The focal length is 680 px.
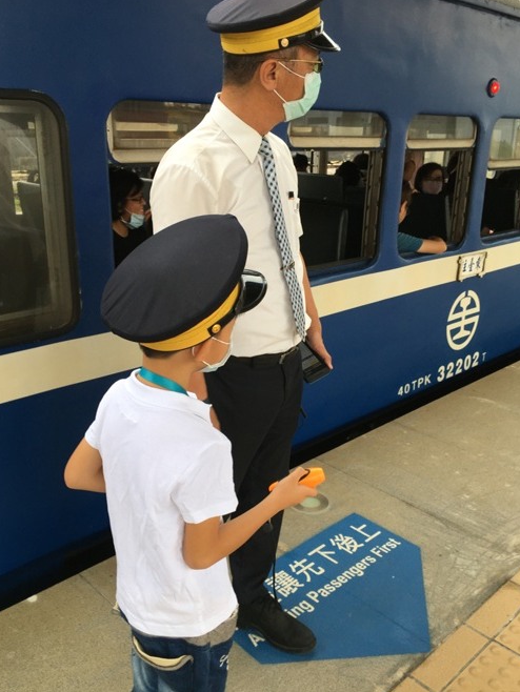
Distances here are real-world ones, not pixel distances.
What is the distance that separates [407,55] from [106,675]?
3094mm

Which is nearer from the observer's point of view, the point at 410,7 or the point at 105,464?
the point at 105,464

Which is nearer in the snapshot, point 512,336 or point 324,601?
point 324,601

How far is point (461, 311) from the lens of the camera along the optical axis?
4.48m

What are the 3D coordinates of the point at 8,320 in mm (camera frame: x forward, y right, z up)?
(2254, -835, 86)

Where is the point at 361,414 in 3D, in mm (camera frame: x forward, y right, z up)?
(3903, 586, -398)

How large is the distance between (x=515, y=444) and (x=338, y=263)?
4.86ft

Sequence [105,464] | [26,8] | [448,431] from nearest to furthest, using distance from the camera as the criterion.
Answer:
[105,464], [26,8], [448,431]

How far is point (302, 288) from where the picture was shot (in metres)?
2.12

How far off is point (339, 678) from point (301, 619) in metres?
0.29

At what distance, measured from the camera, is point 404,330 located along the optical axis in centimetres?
402

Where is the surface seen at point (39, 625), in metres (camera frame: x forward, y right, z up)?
(2.37, -0.78, -0.98)

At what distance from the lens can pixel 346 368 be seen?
3.66 m

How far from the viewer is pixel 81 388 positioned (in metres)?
2.46

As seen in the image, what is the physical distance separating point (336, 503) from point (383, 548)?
0.39 metres

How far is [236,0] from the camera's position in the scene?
5.98 ft

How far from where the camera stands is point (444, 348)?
14.6 ft

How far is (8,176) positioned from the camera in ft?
7.02

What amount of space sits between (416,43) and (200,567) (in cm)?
307

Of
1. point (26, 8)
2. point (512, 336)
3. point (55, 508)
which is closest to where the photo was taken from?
point (26, 8)

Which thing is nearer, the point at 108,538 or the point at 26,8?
the point at 26,8

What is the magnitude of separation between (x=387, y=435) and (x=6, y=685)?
2403mm

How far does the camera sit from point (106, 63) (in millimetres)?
2244
